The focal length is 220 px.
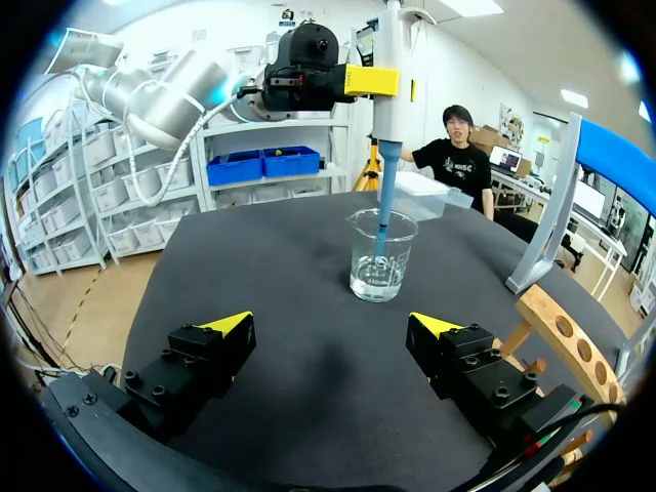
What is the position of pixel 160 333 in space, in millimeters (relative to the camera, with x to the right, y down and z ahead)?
(-181, 99, 158)

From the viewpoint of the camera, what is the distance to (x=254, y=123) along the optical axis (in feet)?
4.264

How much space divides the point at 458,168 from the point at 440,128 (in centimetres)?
172.3

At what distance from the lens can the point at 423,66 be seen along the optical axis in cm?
183.9

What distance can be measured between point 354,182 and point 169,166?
5.988 feet

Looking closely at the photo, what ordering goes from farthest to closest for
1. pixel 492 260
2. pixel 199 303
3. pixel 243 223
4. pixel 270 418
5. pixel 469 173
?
pixel 469 173 > pixel 243 223 > pixel 492 260 > pixel 199 303 > pixel 270 418

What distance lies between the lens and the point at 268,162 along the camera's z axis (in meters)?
1.407

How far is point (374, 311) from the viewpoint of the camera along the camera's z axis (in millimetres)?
210

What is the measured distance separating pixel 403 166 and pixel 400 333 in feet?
8.168

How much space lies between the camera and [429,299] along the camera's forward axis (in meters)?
0.221

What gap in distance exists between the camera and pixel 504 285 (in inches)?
9.00

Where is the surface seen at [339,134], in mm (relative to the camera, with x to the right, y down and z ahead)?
(74, -1040, 1973)

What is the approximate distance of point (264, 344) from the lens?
0.171 m

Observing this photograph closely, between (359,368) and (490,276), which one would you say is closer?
(359,368)

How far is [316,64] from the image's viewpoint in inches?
6.79

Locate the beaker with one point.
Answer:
(382, 258)

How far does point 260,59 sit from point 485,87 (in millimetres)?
3442
